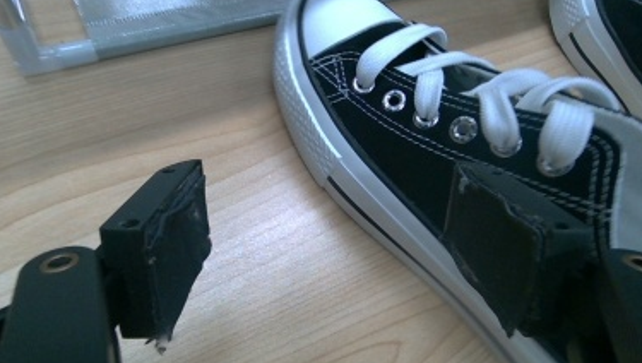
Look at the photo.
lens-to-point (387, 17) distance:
19.6 cm
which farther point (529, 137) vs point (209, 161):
point (209, 161)
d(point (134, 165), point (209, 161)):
3.4 cm
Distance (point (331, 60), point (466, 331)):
13.7 cm
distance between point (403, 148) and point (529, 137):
4.7 cm
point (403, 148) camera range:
16.0 cm
